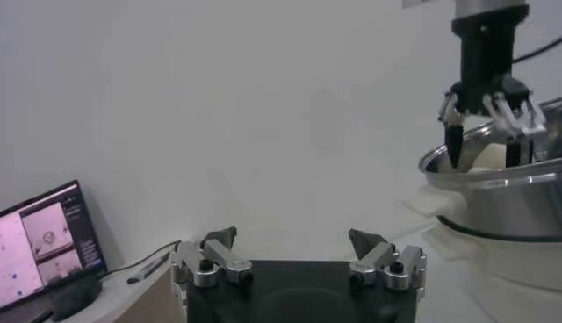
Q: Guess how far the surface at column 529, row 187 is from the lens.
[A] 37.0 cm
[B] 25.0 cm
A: B
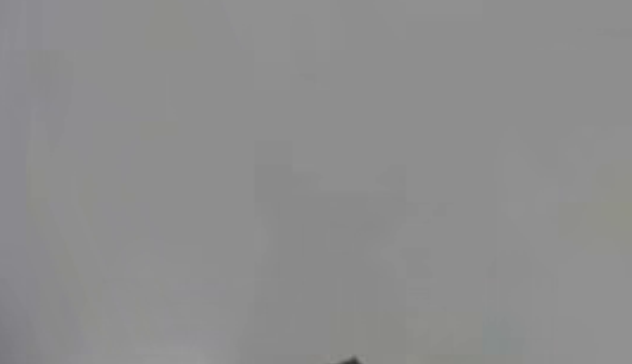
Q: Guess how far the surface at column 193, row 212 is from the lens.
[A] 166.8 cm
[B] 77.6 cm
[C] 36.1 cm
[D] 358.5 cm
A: B
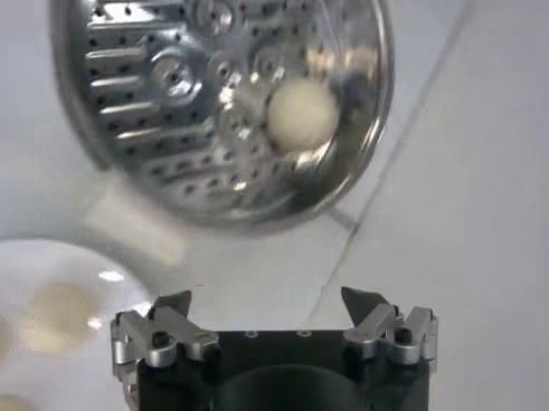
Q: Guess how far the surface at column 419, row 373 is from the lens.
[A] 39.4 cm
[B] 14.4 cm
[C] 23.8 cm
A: B
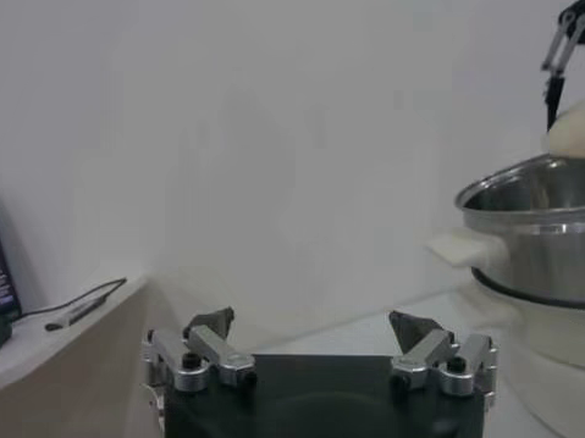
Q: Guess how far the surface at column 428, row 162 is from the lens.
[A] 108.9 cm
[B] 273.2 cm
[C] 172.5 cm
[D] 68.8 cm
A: D
